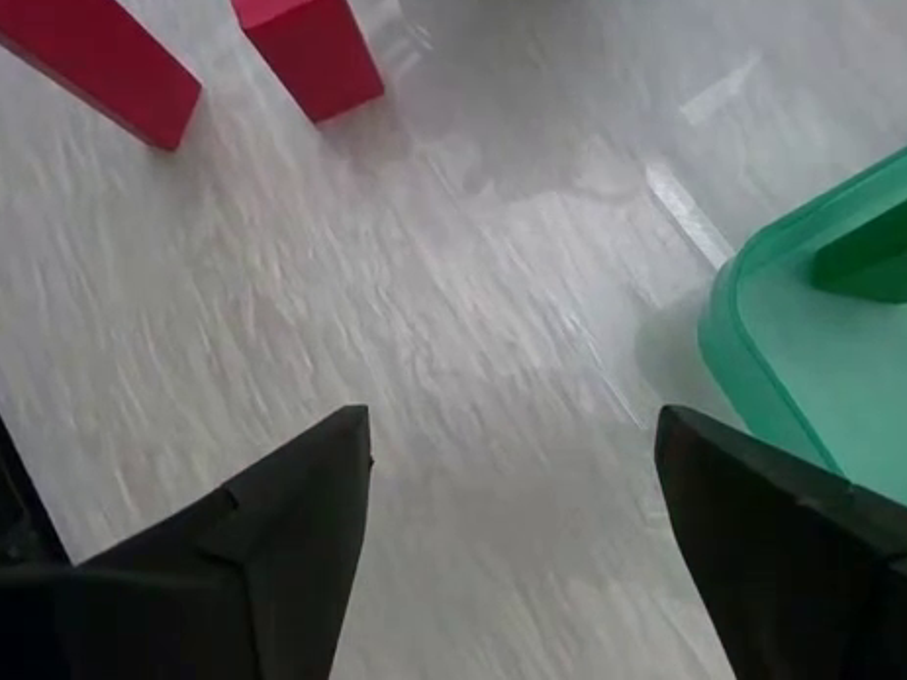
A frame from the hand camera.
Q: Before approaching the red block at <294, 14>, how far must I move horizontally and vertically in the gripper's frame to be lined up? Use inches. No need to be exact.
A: Go 2 inches to the left and 3 inches up.
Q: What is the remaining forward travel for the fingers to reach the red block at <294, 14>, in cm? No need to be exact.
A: 11 centimeters in the pointing direction.
